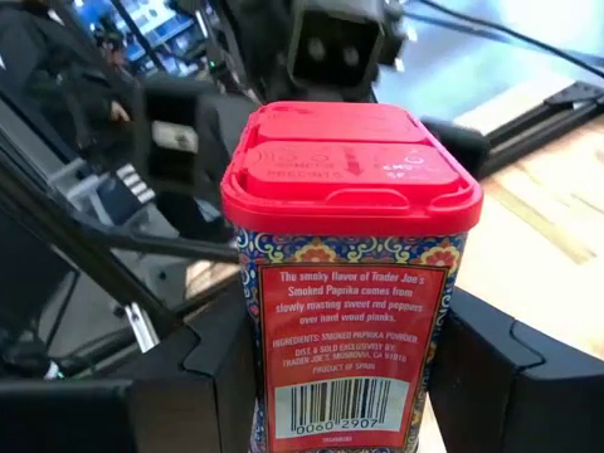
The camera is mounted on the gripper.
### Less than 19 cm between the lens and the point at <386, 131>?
yes

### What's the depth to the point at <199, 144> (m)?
~0.203 m

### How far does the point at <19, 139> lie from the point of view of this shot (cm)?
~351.5 cm

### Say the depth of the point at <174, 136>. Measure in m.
~0.206 m

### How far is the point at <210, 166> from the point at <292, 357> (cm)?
~13.9 cm

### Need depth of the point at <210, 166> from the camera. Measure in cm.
~20.4 cm

